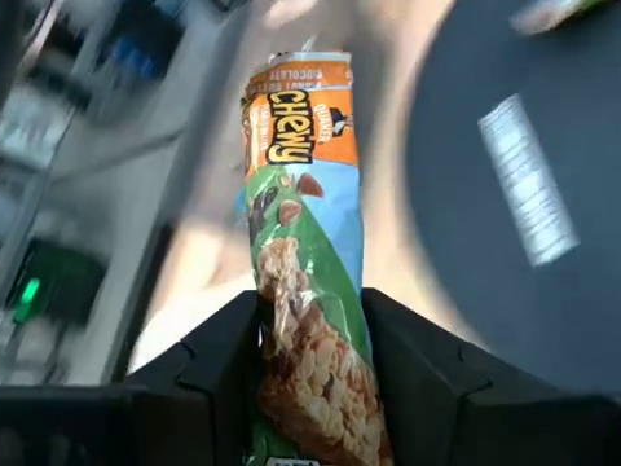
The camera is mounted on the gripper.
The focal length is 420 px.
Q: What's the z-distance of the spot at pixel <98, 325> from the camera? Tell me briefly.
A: Close to 99.6 in.
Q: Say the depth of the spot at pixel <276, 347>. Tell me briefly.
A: The spot at pixel <276, 347> sits about 3.4 in away.
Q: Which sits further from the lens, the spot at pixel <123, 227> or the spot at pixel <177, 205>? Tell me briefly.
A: The spot at pixel <123, 227> is farther.
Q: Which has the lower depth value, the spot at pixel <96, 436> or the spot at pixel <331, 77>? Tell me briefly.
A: That's the spot at pixel <96, 436>.
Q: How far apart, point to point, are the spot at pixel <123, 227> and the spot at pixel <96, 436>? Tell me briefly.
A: Estimated: 120.6 in.
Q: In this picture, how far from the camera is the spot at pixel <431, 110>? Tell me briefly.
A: About 11.3 in.
